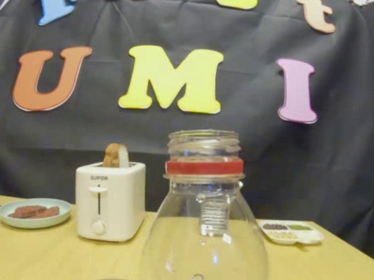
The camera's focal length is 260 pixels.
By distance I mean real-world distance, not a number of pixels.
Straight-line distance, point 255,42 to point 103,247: 96.4 centimeters.
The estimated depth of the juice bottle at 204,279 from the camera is 8.0 centimeters.
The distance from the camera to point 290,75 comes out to 91.9 centimeters.
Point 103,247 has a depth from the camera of 41.3 centimeters.
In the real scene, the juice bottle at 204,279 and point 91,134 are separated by 82.6 centimeters, point to point.
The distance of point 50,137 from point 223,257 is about 89.5 centimeters.
